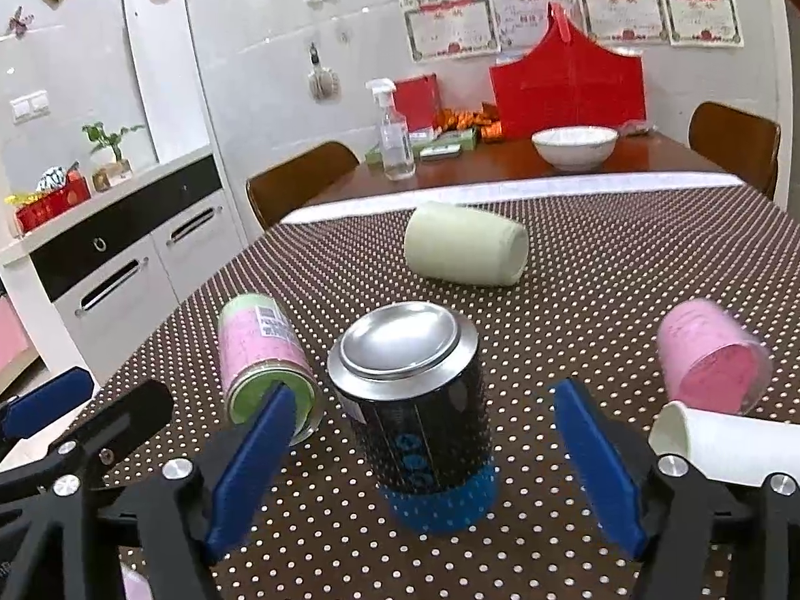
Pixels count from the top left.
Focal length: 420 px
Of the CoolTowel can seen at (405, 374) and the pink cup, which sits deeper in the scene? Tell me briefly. The farther one is the pink cup.
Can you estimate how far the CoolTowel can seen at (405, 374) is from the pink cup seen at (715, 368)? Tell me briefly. I get 17.1 cm.
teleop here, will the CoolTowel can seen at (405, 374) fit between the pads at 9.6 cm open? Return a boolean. True
